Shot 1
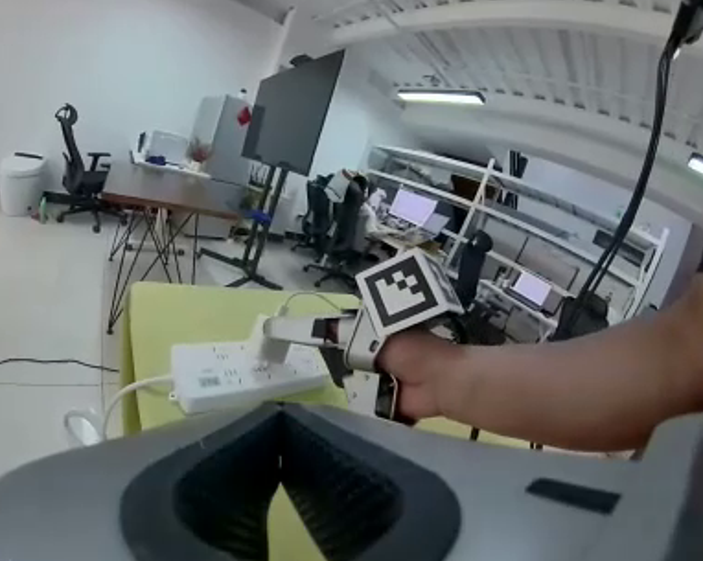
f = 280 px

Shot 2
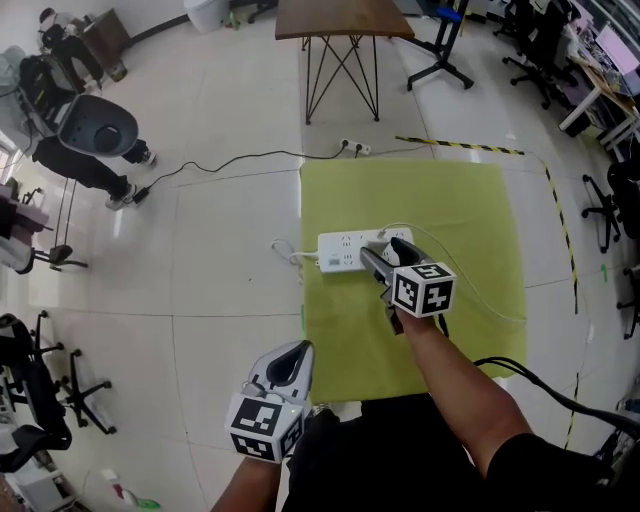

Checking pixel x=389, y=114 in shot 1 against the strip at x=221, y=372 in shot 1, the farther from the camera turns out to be pixel x=389, y=114 in shot 1.
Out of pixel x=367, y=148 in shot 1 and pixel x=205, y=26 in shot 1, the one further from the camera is pixel x=367, y=148 in shot 1.
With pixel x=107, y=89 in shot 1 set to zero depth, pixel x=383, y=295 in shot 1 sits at -143 centimetres.
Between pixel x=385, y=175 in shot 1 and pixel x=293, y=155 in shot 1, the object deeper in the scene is pixel x=385, y=175 in shot 1.
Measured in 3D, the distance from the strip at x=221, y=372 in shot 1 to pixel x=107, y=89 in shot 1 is 325 centimetres.
